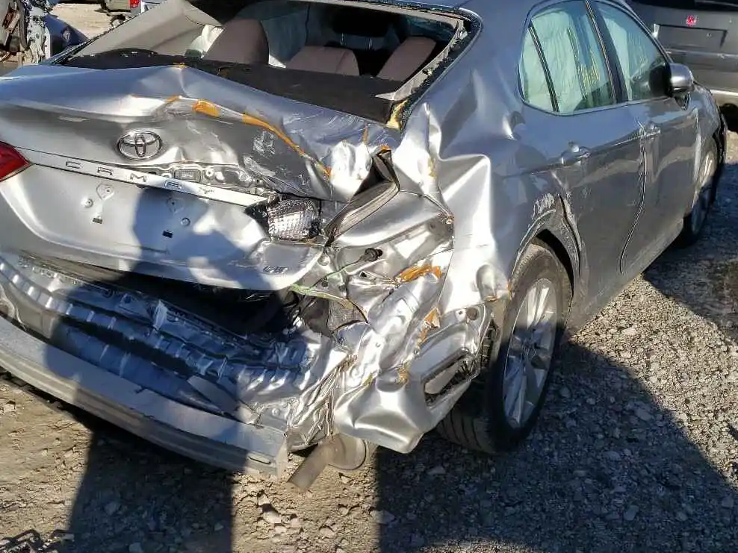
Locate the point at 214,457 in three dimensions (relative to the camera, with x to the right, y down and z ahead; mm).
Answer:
(-439, 515, 2529)

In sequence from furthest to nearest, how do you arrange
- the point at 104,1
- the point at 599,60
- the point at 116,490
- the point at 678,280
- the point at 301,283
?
the point at 104,1 > the point at 678,280 > the point at 599,60 > the point at 116,490 > the point at 301,283

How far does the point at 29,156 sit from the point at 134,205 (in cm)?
43

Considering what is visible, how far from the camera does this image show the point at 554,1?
12.4 ft

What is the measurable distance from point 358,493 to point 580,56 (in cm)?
210

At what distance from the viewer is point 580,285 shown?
11.9 feet

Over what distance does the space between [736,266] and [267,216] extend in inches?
157

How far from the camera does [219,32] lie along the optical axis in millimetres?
4012

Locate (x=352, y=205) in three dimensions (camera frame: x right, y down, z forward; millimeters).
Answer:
(-48, -214, 2643)

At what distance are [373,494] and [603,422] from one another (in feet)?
3.74

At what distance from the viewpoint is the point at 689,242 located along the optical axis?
5.84 metres

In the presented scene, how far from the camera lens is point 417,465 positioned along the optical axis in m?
3.33

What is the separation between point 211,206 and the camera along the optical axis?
2.77 meters

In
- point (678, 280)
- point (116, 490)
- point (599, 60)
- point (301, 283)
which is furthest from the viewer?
point (678, 280)

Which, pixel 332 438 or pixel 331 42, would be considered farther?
pixel 331 42

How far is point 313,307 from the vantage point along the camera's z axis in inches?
105

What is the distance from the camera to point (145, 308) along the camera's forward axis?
2.88 m

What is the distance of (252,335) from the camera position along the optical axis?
2715 millimetres

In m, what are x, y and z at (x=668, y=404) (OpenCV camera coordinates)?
(1.33, 0.57, 3.94)

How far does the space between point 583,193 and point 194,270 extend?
1617 mm

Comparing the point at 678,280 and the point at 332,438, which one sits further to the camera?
the point at 678,280

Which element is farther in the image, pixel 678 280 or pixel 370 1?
pixel 678 280

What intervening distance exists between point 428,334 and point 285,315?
441 mm
